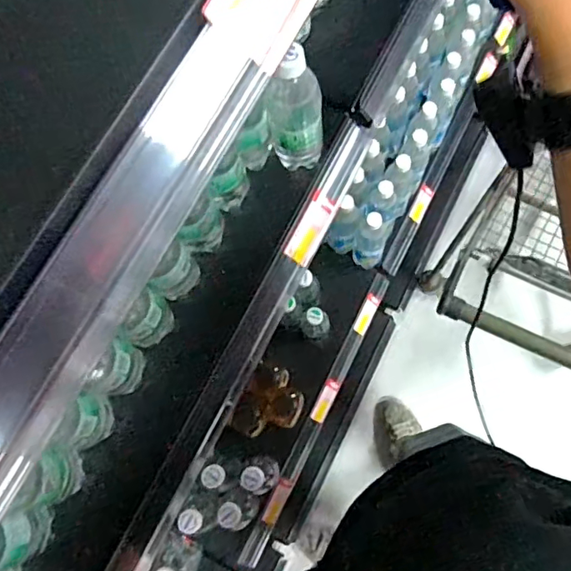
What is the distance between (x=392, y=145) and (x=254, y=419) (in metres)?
0.642

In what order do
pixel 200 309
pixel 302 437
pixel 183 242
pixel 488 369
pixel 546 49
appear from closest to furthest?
1. pixel 546 49
2. pixel 183 242
3. pixel 200 309
4. pixel 302 437
5. pixel 488 369

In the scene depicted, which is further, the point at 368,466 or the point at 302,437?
the point at 368,466

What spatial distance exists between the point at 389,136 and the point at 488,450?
2.499 feet

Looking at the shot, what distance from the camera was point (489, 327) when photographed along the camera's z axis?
2.216ft

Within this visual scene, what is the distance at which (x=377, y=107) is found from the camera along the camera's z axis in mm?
755

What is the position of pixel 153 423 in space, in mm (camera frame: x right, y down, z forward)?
(-150, 159, 628)

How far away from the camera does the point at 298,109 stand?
57.3cm

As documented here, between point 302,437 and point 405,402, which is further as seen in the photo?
point 405,402

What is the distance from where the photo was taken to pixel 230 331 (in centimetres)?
66.1

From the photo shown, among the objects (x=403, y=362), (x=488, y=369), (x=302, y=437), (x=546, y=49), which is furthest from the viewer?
(x=403, y=362)

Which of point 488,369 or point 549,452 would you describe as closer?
point 549,452

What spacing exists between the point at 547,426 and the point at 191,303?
957 mm

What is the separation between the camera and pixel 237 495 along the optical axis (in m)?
1.027

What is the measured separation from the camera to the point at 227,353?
665 millimetres

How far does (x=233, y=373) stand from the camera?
2.198ft

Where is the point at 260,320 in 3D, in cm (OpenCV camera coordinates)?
(-3.0, 4.4, 67.3)

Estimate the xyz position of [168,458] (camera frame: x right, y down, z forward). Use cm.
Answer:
(-13.6, 20.3, 63.9)

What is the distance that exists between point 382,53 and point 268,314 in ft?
1.293

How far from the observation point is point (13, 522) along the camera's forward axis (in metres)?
0.498

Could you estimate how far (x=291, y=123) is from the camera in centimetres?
58.5

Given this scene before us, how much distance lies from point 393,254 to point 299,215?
1.992 ft

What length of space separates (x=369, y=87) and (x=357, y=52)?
0.049m
